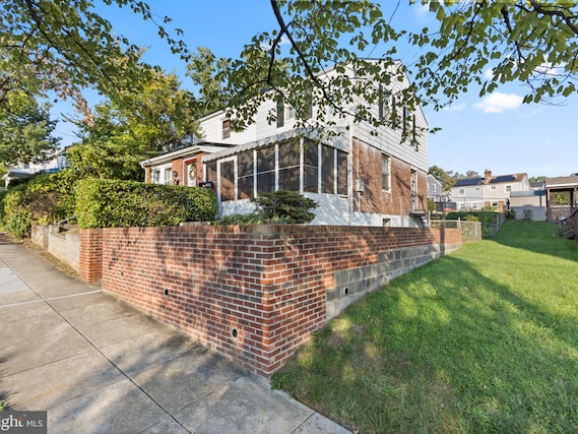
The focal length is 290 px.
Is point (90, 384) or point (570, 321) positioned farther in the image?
point (570, 321)

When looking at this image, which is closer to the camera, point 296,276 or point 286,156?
point 296,276

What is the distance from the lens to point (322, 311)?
383 cm

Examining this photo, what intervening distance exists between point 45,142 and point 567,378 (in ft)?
90.0

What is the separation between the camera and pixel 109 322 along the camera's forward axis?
4492 millimetres

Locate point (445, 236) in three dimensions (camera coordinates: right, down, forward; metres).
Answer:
(4.56, 0.56, 8.09)

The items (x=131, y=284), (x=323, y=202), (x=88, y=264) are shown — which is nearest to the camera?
(x=131, y=284)

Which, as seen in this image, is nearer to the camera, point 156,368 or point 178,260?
point 156,368

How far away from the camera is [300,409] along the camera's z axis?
269 cm

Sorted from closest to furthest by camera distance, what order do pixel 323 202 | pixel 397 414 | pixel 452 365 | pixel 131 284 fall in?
pixel 397 414, pixel 452 365, pixel 131 284, pixel 323 202

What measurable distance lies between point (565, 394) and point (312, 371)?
2336 millimetres

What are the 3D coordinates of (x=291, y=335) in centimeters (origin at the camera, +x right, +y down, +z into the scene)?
(3, 140, 337)

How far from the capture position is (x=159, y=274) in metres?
4.62

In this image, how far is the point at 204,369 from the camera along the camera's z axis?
3.34 m

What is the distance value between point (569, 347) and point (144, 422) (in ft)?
14.5

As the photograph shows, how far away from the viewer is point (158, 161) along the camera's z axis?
50.4ft

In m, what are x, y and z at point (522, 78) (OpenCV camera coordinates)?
(2.46, -1.46, 2.89)

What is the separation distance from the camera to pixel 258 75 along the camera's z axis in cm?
478

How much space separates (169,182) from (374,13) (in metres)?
14.0

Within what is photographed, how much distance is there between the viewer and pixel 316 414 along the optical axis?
2.61 metres

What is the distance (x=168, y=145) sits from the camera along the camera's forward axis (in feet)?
65.2

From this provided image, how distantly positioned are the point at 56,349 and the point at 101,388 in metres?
1.23

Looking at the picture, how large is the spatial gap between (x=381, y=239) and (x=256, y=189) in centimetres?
617
